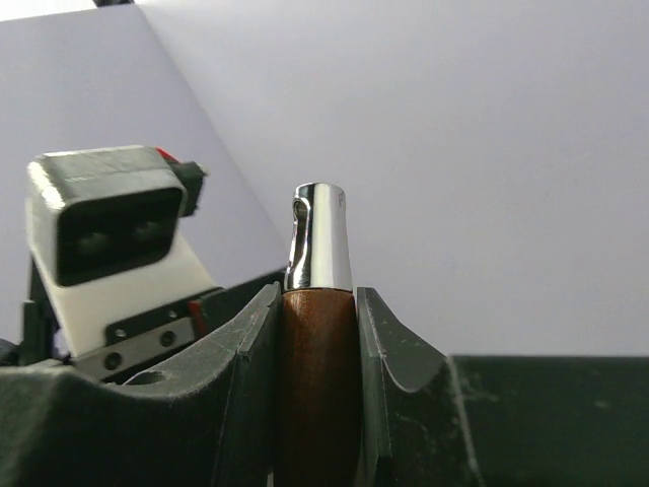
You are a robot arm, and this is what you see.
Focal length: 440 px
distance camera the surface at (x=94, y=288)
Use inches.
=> 6.4 inches
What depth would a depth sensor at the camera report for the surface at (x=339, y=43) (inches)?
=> 24.8 inches
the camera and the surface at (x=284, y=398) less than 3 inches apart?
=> no
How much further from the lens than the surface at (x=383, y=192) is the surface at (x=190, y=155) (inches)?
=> 5.7 inches
